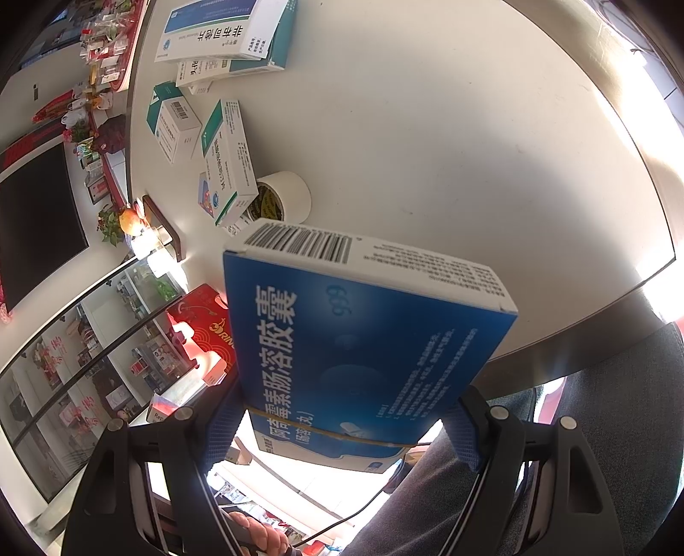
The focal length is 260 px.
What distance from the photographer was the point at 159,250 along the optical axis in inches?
17.75

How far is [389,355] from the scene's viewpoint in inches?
2.86

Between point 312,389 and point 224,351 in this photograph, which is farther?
point 224,351

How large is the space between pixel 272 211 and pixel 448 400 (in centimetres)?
17.9

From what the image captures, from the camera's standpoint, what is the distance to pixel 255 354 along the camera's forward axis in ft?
0.264

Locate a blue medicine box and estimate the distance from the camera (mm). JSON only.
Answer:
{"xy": [355, 342], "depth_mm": 71}

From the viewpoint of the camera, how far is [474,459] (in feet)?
0.207

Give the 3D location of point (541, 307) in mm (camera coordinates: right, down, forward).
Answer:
(137, 13, 142)

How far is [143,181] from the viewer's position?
1.248ft

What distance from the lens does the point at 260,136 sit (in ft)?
0.623

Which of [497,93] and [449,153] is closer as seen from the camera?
[497,93]

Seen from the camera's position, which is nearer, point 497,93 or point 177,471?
point 177,471

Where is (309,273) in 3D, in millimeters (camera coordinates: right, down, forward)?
(-8, -3, 61)

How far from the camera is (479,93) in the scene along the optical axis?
0.098 m

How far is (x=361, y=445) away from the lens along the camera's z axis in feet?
0.339

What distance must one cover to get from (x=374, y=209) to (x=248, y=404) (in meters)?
0.145

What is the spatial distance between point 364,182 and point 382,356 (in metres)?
0.134

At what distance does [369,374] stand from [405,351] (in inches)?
0.58
